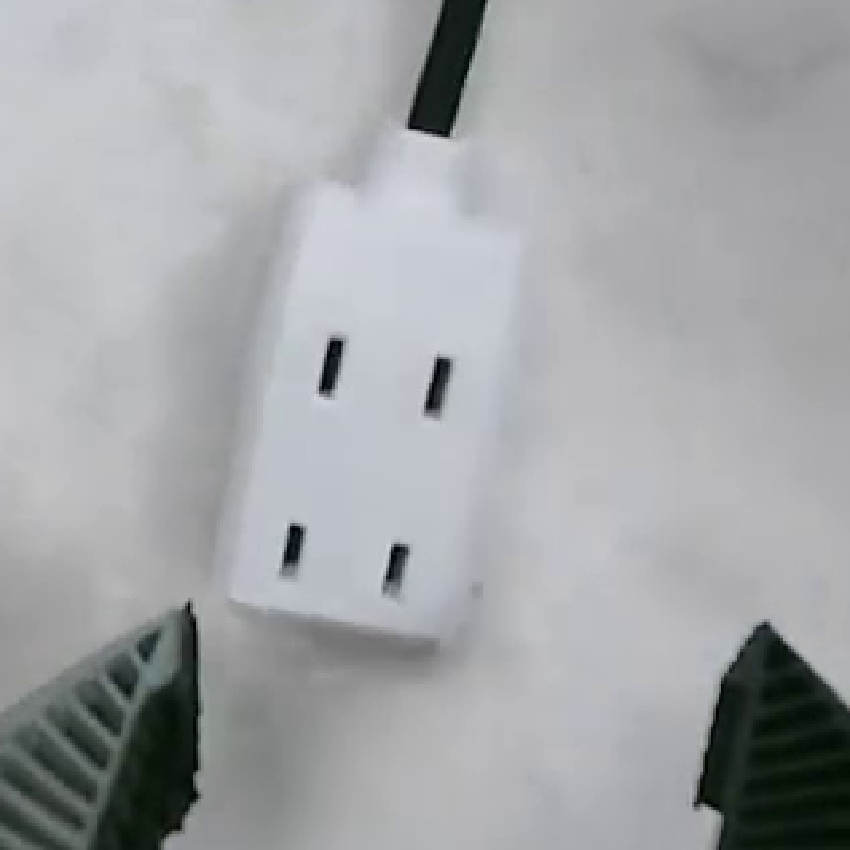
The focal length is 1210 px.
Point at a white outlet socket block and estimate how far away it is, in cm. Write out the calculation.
Location: (384, 347)
Opposite edges: (339, 625), (426, 136)
Size in pixels = √((426 - 339)² + (625 - 136)²) = 497 px
True size ≈ 6.3 cm
Depth = focal length × true size / size in pixels = 1210 × 6.3 / 497 = 15.3 cm
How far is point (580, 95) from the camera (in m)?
0.140
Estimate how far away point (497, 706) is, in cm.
16.7
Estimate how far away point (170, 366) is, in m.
0.154
